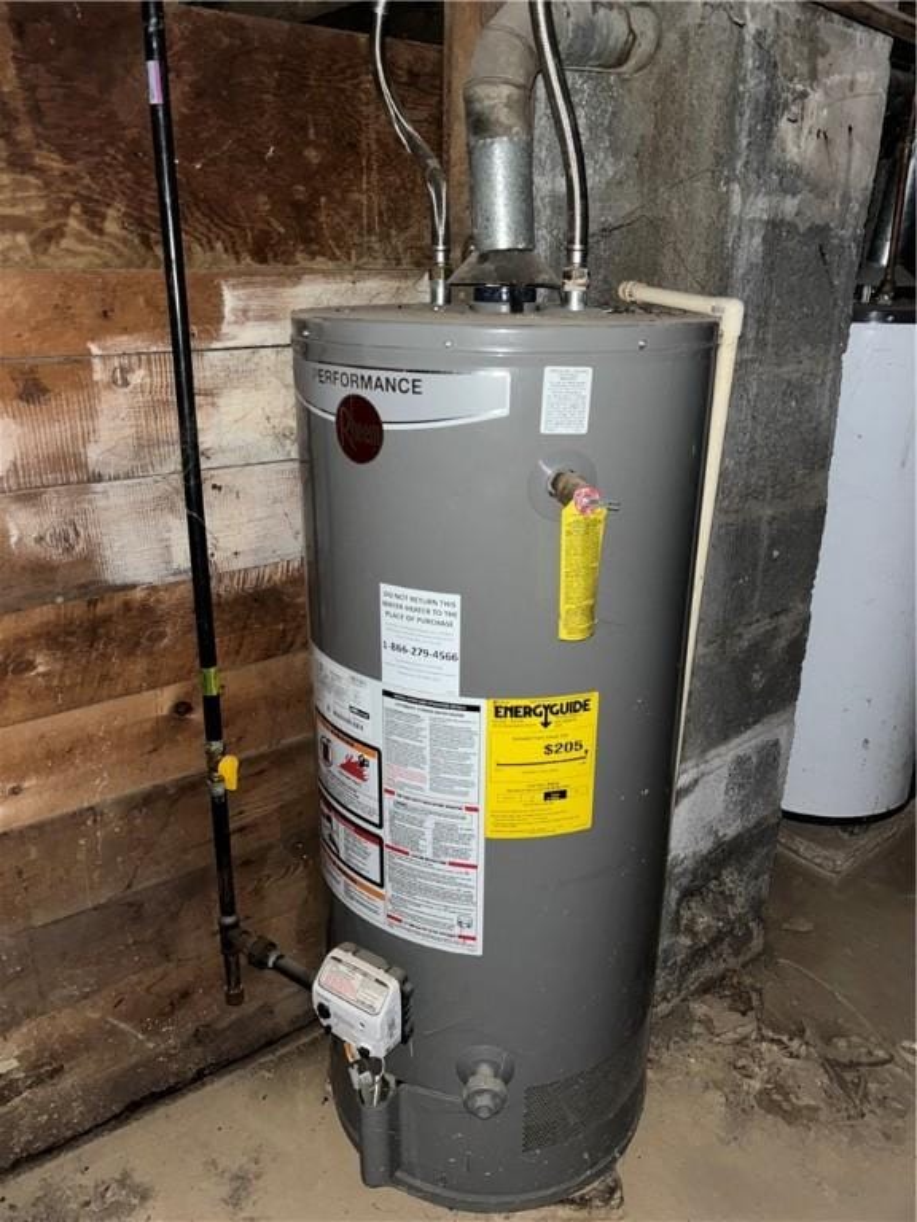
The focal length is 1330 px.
Let me know the depth of the gray water heater tank @ (x=497, y=713). In m, please.
1.67m
Give me the depth of the yellow energyguide sticker @ (x=540, y=766). In m, please.
1.70m
Estimate the real-world distance between the yellow energyguide sticker @ (x=540, y=766) and the white warning label @ (x=403, y=807). In m, please.
0.20m
Is the distance from the camera to the point at (x=858, y=944) greater than the distance to the white warning label @ (x=403, y=807)? Reply YES or NO.
YES
How far away from the viewer does the point at (x=107, y=268) sit (m)?
1.73m
Please identify which of the point at (x=631, y=618) and the point at (x=169, y=688) is nearest the camera.
the point at (x=631, y=618)
